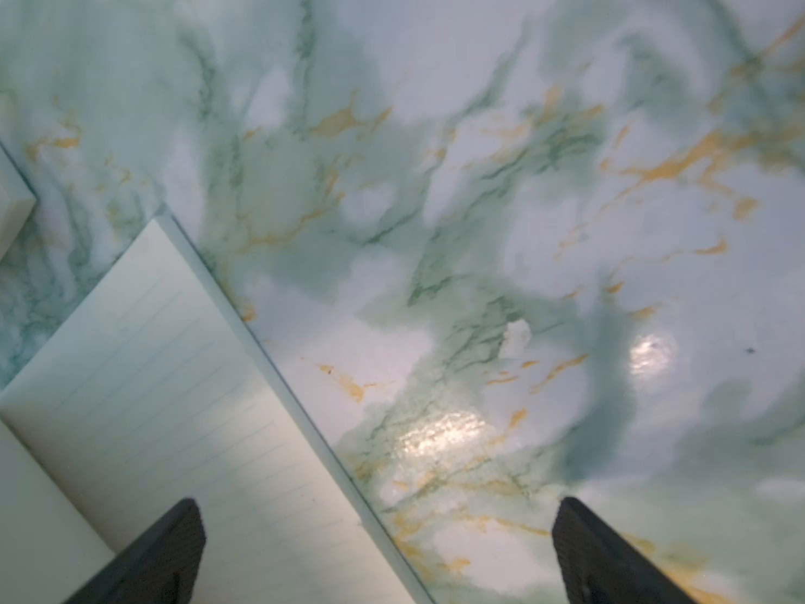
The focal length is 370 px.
(1) How far past the fingertips, in the pointing direction, is the notebook @ 150,407? Tell me briefly.
Solution: Approximately 5 centimeters.
(2) left or right of the jaws: the notebook @ 150,407
Answer in a sentence.
Solution: It's left for the notebook @ 150,407.
